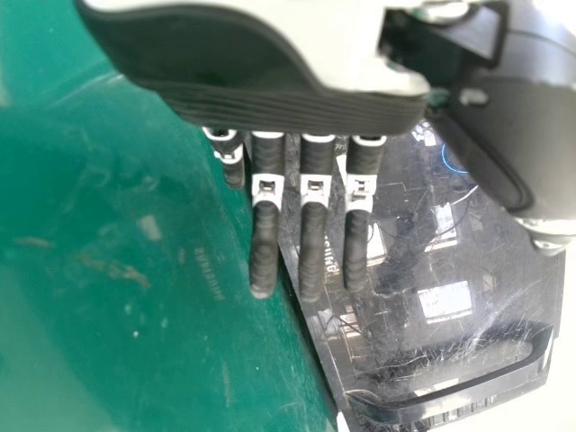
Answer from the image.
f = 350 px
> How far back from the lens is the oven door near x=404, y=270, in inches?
It's about 10.1in away.
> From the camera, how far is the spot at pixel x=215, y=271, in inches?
Roughly 6.2in.
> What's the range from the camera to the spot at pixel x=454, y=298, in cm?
26.6cm, roughly.
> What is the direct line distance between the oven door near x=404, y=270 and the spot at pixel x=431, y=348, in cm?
It comes to 8.7cm.
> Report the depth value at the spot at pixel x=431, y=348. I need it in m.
Approximately 0.280m.
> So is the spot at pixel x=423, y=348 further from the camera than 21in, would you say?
No
